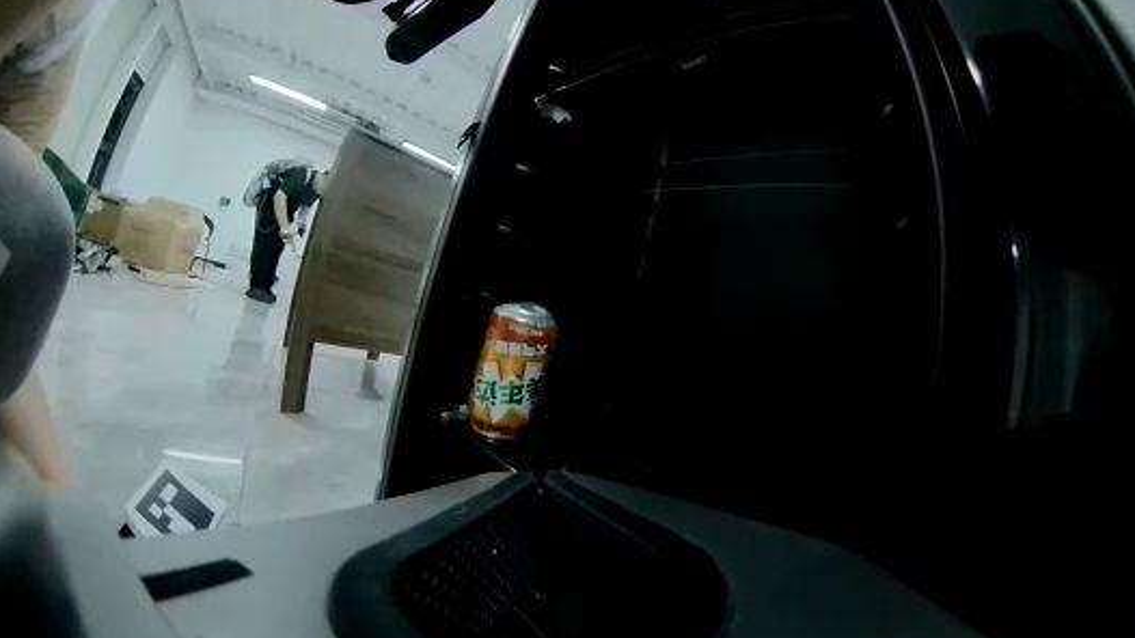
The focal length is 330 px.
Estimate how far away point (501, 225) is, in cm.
31.5
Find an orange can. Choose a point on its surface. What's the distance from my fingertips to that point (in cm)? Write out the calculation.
Where the fingertips would meet: at (529, 463), depth: about 10.7 cm
Orange can: at (516, 371), depth: about 26.3 cm
Ahead = object depth - fingertip depth = 26.3 - 10.7 = 15.6 cm
Right of the fingertips: about -2.0 cm
Down from the fingertips: about -0.2 cm
Distance = sqrt(ahead^2 + right^2 + down^2) = sqrt(15.6^2 + (-2.0)^2 + (-0.2)^2) = 15.7 cm
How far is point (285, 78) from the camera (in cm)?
323.2
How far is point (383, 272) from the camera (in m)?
0.79
